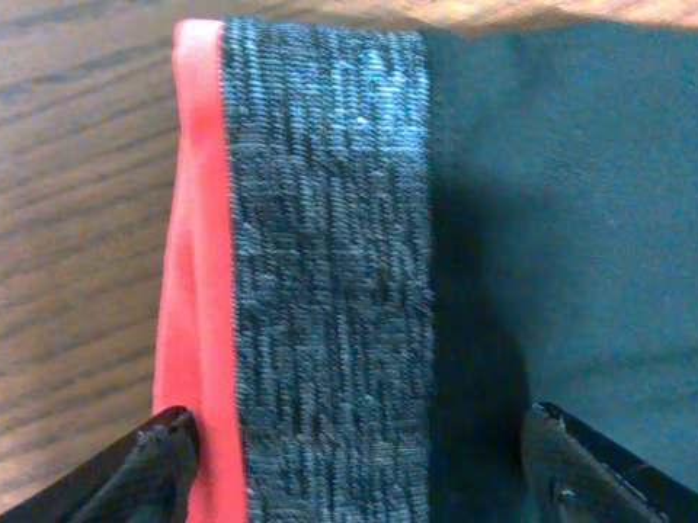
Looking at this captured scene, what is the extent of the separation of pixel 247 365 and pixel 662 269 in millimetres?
89

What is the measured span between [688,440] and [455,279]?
0.062 m

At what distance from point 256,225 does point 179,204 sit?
0.020 m

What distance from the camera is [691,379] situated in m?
0.099

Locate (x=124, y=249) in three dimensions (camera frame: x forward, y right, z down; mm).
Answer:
(102, -48, -3)

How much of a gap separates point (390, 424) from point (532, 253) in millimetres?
46

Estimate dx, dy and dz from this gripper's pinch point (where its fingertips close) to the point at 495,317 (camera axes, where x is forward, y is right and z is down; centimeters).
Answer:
(0.2, 2.8, -2.2)

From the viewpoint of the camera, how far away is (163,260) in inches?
4.01

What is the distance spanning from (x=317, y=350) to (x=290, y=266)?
16 millimetres

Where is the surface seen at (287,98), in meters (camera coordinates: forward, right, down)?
(0.086, -0.011, -0.030)

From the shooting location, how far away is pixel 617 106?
102mm

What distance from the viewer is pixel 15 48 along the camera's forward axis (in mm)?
102

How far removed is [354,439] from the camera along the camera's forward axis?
0.254 feet

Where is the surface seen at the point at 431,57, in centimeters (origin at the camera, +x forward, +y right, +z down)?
(9.7, 1.7, -4.2)

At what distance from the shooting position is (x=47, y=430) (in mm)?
100

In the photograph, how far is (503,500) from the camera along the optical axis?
0.094m

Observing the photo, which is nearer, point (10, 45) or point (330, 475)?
point (330, 475)

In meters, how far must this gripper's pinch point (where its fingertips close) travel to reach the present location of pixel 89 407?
0.057

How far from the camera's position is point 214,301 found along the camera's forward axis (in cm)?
8.6

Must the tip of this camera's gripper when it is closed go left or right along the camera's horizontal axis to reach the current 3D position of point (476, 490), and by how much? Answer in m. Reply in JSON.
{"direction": "right", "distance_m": 0.024}

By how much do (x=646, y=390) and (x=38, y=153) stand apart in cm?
14.0

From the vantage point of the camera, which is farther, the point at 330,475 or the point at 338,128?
the point at 338,128

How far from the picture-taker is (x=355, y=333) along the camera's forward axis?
8.8 centimetres
